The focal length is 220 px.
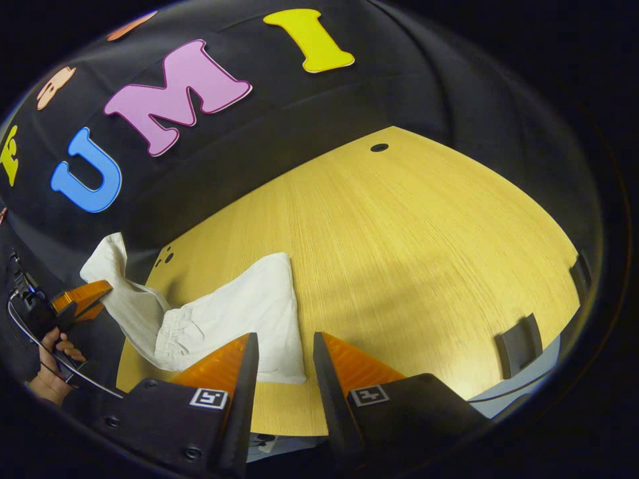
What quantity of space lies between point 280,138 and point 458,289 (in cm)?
60.9

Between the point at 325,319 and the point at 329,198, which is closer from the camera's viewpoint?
the point at 325,319

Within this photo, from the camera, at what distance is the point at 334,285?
320mm

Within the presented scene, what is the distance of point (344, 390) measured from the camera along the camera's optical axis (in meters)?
0.076

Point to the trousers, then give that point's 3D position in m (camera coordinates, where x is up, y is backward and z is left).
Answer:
[247, 312], at (-0.131, -0.306, 0.109)

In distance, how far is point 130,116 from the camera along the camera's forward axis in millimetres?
318

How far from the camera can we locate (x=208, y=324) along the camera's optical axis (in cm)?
32.9

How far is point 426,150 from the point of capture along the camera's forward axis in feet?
1.539

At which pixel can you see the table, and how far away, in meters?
(420,252), 0.291 meters

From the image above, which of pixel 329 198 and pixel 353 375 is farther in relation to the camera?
pixel 329 198

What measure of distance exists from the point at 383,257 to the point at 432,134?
2.226 ft

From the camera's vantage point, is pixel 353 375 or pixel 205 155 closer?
pixel 353 375

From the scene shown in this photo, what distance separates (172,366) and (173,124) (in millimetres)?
691

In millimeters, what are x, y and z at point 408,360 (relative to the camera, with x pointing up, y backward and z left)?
(-153, -195, -111)

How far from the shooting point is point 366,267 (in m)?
0.317

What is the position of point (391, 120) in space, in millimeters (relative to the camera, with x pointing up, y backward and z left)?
(455, -600, -269)

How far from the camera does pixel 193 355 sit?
0.285 meters

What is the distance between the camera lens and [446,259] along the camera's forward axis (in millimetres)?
262

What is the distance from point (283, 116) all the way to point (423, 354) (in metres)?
0.666

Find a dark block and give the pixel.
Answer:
[516,346]
